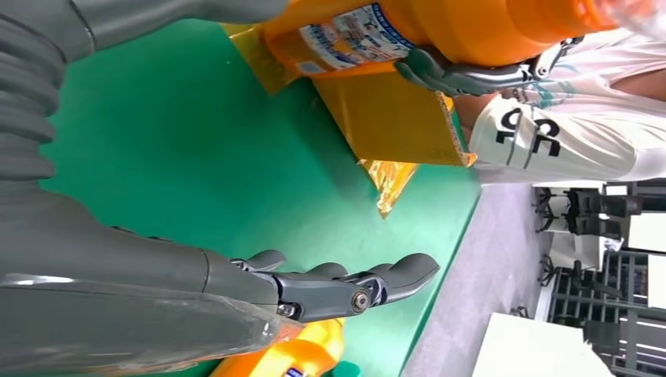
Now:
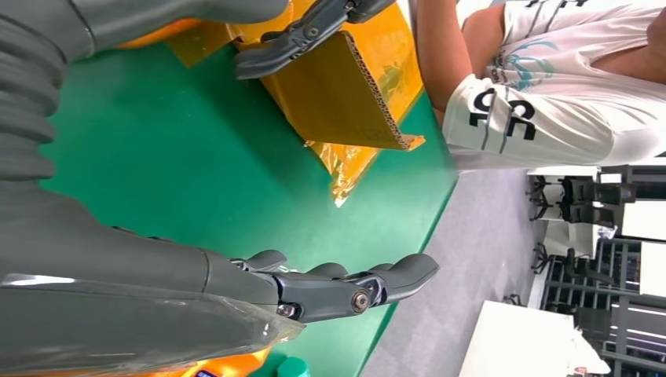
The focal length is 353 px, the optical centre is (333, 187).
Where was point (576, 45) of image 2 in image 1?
[595, 68]
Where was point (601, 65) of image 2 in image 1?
[621, 87]
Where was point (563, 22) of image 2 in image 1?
[582, 47]
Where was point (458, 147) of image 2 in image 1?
[482, 162]
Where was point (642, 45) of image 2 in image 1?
[660, 69]
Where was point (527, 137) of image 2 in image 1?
[552, 153]
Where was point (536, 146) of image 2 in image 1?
[559, 162]
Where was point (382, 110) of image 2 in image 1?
[443, 134]
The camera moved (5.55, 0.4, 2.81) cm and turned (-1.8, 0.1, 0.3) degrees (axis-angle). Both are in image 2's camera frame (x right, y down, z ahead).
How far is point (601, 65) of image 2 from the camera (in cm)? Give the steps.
Same point in image 1: (621, 87)
Lens distortion: small
With the camera's turn undone = (621, 87) rotated by (1.8, -0.1, -0.3) degrees = (622, 74)
Parallax in x = 622 − 601 = 21 px
Pixels from centre = 622 − 333 = 289 px
Depth = (focal length × move right − pixels from centre × move ahead) / parallax = (353 × 5.55 − 289 × 2.81) / 21 = (1959.15 − 812.09) / 21 = 1147.06 / 21 = 54.6 cm
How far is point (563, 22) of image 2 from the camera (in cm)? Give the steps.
Same point in image 1: (582, 47)
Lens distortion: small
With the camera's turn undone = (582, 47) rotated by (1.8, -0.1, -0.3) degrees = (584, 33)
Parallax in x = 584 − 563 = 21 px
Pixels from centre = 584 − 333 = 251 px
Depth = (focal length × move right − pixels from centre × move ahead) / parallax = (353 × 5.55 − 251 × 2.81) / 21 = (1959.15 − 705.31) / 21 = 1253.84 / 21 = 59.7 cm
